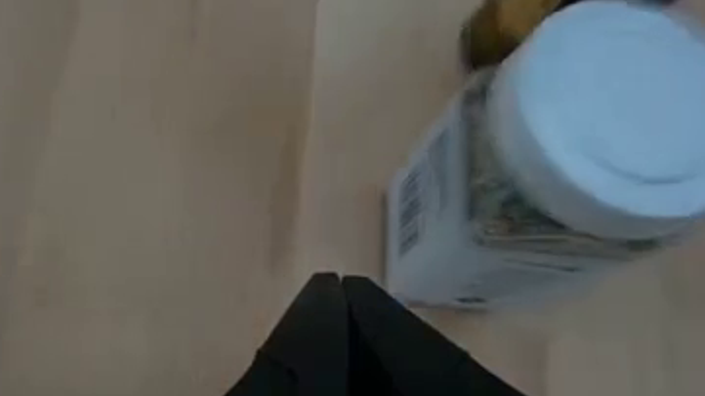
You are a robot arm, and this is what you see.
[request] Length of the straight line joining the white-lidded jar near (596,151) and the spot at (627,346), in cm? Round it. Tell me briefly.
[reply] Looks like 12 centimeters.
[request] Length of the straight line joining the spot at (497,211) and the spot at (405,131), in cm? Round it. Tell me briefly.
[reply] Looks like 9 centimeters.
[request] Length of the straight line joining the spot at (157,322) and the spot at (307,182), in cm? Round it. Tell me briefly.
[reply] Looks like 6 centimeters.
[request] Length of the straight line joining the spot at (469,334) and the spot at (286,168), in cm? Round it. Tell me briefly.
[reply] Looks like 8 centimeters.
[request] In terms of depth, which comes first from the camera: the white-lidded jar near (596,151) or the spot at (627,346)? Tell me briefly.
[reply] Should be the white-lidded jar near (596,151).
[request] Figure out whether the spot at (307,182) or the spot at (497,211) is nearer the camera. Tell me briefly.
[reply] The spot at (497,211), by the look of it.
[request] Could you check which is nearer to the camera, the spot at (157,322) or the spot at (405,131)? Answer in a sentence.
[reply] The spot at (157,322) is the nearer one.
[request] Say the depth of the spot at (286,168). I need it in cm. Round it. Answer in a sentence.
[reply] The camera is 21 centimeters from the spot at (286,168).
